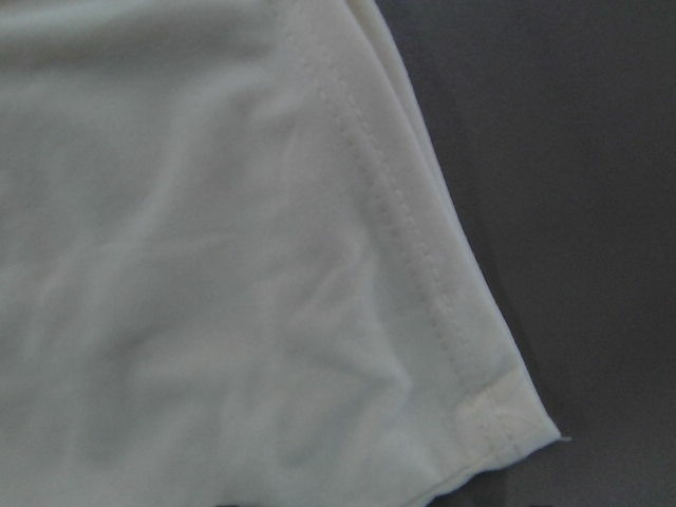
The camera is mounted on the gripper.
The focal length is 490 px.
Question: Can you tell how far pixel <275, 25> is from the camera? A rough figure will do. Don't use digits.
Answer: thirteen centimetres

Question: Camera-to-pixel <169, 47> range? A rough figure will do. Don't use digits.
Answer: thirteen centimetres

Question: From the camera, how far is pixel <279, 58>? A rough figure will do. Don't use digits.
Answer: thirteen centimetres

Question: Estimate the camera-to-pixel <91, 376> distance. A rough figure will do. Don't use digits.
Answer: fourteen centimetres

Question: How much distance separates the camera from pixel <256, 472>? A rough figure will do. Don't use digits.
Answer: fourteen centimetres

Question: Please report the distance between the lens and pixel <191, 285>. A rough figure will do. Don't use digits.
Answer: fourteen centimetres

